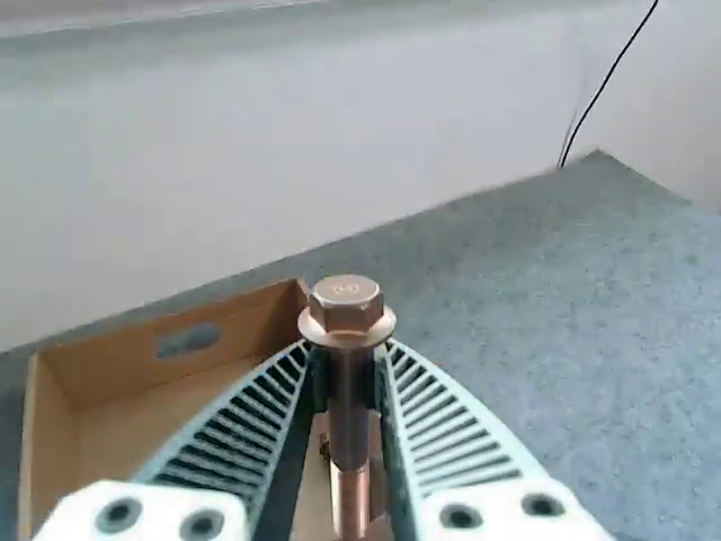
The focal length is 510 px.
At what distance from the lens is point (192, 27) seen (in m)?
0.352

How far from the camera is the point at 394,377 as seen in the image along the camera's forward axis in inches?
4.08

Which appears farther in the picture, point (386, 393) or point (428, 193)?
point (428, 193)

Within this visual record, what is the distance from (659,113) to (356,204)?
499 millimetres

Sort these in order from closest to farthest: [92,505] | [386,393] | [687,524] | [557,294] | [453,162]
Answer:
[92,505], [386,393], [687,524], [557,294], [453,162]

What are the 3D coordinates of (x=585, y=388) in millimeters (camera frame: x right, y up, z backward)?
(180, -96, -397)

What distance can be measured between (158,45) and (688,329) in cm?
48.9

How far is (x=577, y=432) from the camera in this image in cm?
36.6

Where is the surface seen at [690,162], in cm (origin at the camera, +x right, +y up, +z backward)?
(56.8, 17.1, -86.1)

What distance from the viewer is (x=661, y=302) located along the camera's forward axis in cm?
48.2

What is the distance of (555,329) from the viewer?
44.4cm

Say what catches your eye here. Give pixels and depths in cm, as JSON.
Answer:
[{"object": "bolt", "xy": [346, 337], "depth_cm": 10.6}]

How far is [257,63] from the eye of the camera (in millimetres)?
393

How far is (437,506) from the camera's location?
0.231ft

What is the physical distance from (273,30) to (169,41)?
0.078 meters

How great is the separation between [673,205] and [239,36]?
55.8cm

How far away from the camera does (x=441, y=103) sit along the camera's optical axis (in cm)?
51.9
